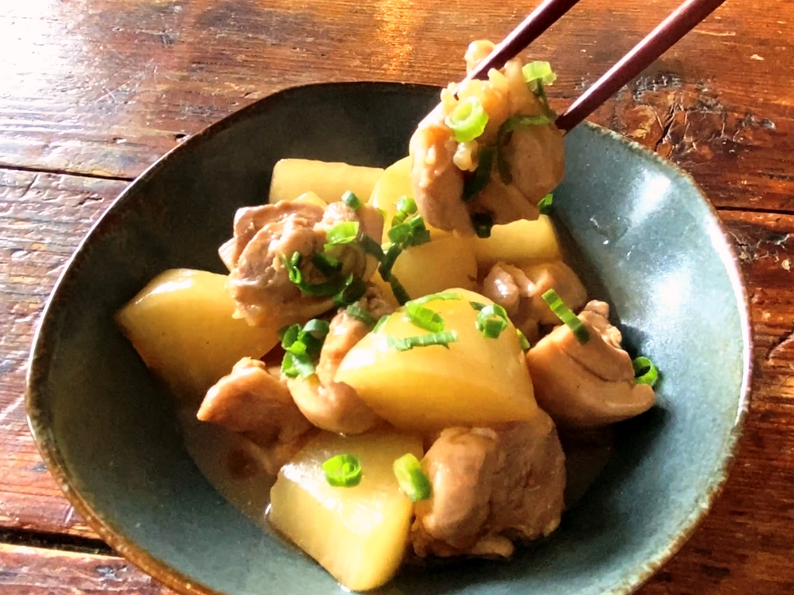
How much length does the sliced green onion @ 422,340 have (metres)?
Roughly 0.016 metres
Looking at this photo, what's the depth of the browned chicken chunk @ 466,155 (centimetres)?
Roughly 28.0 centimetres
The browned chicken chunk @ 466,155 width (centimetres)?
Roughly 3.5 centimetres
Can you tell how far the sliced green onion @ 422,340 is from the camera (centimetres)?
Roughly 27.6 centimetres
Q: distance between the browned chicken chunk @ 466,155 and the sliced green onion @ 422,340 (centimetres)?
Roughly 4.5 centimetres
